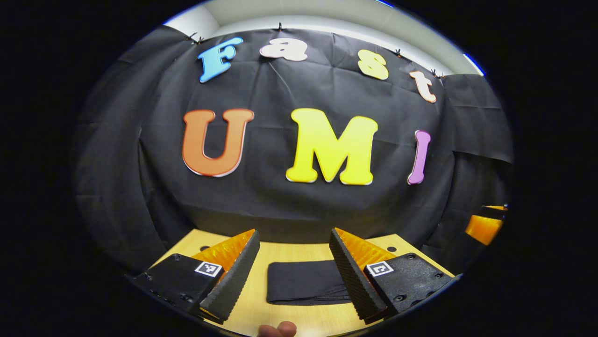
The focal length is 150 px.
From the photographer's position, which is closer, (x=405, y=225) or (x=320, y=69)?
(x=320, y=69)

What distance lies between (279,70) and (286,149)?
344 mm

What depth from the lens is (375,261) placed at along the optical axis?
0.229 feet

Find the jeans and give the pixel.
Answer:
(303, 288)

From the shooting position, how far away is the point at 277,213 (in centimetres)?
50.5

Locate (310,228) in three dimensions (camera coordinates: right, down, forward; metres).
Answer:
(0.049, 0.254, 0.552)

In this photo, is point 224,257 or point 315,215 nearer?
point 224,257

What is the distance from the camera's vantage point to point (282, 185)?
48.4 cm

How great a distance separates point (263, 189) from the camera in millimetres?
476

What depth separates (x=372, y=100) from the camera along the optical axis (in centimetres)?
46.8

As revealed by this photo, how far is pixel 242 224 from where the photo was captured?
507mm

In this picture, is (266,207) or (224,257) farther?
(266,207)

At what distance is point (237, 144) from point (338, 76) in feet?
1.529

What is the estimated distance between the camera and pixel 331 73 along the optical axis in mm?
436

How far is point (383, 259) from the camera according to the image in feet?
0.228

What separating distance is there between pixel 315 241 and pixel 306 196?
0.273 m

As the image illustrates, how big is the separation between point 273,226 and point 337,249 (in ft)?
1.526

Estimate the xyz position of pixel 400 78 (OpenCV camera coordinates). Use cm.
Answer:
(50.8, -52.7, 46.6)
